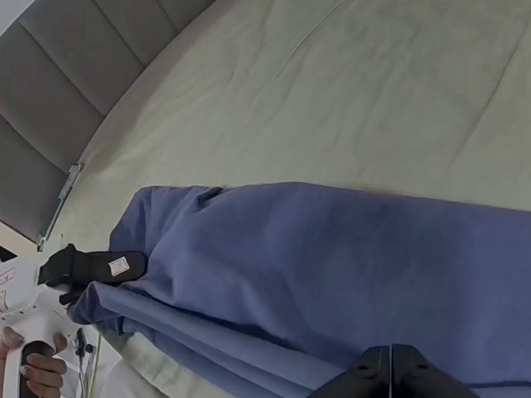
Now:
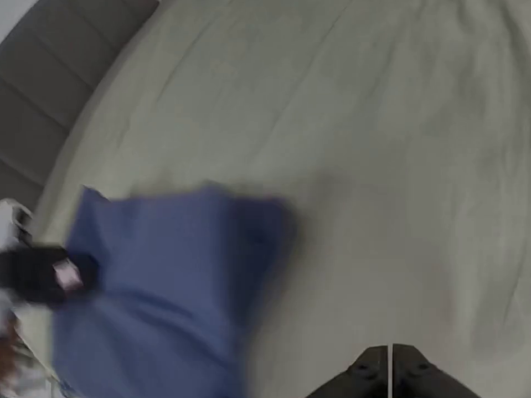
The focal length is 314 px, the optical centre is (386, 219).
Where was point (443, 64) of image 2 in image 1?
out of view
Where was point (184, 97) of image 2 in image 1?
[334, 63]
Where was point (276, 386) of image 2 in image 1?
[478, 384]
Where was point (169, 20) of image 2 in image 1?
out of view
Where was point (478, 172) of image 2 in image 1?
out of view
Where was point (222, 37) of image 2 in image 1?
[374, 16]
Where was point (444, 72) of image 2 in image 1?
out of view
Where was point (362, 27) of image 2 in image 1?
out of view
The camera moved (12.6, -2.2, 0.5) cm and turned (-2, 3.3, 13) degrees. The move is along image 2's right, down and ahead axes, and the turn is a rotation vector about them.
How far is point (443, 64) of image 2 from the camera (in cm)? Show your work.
In image 1: out of view, so can't triangulate
Depth by eye ≈ 21.3 cm
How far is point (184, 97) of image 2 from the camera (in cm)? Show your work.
In image 1: (334, 63)
Lens distortion: too large to triangulate
Depth by eye ≈ 30.9 cm
